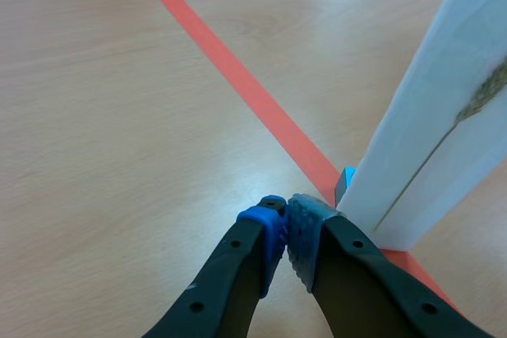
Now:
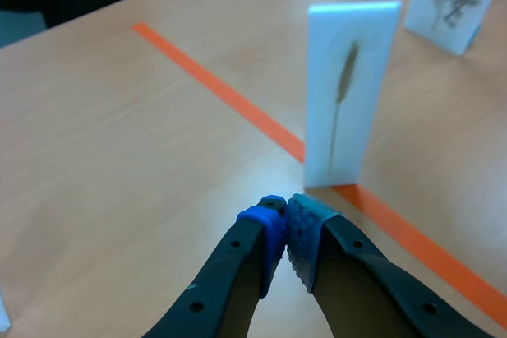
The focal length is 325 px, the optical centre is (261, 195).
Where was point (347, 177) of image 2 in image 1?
[397, 247]
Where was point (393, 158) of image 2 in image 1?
[461, 225]
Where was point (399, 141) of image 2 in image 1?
[471, 200]
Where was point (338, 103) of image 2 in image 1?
[453, 129]
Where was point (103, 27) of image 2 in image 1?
out of view
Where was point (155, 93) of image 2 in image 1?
[119, 42]
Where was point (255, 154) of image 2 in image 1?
[253, 172]
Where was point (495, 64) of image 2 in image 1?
out of view
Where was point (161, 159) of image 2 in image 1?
[97, 148]
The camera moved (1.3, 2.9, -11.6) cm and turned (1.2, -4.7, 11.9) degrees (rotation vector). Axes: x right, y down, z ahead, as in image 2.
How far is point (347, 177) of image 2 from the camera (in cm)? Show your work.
Match in image 1: (397, 247)
Lens distortion: small
Corrected for the turn = (397, 247) rotated by (-1.2, 4.7, -11.9) degrees = (439, 223)
Disparity in x = 439 − 347 = 92 px
Pixels from centre = 439 − 261 = 178 px
Depth = (focal length × move right − pixels from centre × move ahead) ÷ disparity = (325 × 1.3 − 178 × (-11.6)) ÷ 92 = (422.5 − (-2064.8)) ÷ 92 = 2487.3 ÷ 92 = 27.0 cm
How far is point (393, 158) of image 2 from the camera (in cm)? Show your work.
Match in image 1: (461, 225)
Lens distortion: small
Corrected for the turn = (461, 225) rotated by (-1.2, 4.7, -11.9) degrees = (503, 187)
Disparity in x = 503 − 393 = 110 px
Pixels from centre = 503 − 261 = 242 px
Depth = (focal length × move right − pixels from centre × move ahead) ÷ disparity = (325 × 1.3 − 242 × (-11.6)) ÷ 110 = (422.5 − (-2807.2)) ÷ 110 = 3229.7 ÷ 110 = 29.4 cm
